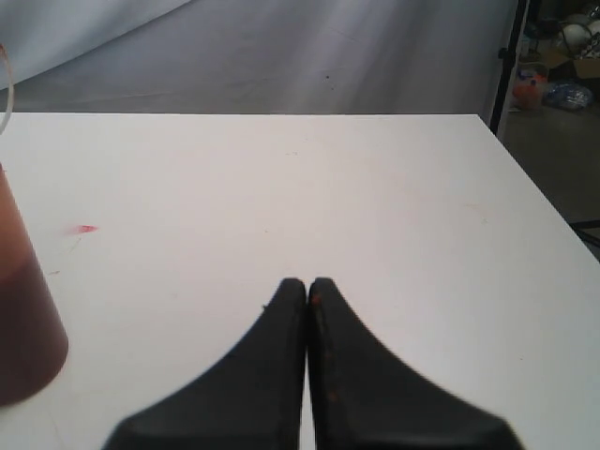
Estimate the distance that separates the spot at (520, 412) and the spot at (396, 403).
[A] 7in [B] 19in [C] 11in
[C] 11in

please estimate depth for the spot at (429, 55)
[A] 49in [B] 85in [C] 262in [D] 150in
[A] 49in

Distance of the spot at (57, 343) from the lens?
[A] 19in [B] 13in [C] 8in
[B] 13in

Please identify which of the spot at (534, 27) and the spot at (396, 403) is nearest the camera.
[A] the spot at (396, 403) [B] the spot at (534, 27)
[A] the spot at (396, 403)

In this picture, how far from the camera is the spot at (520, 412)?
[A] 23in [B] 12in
[B] 12in

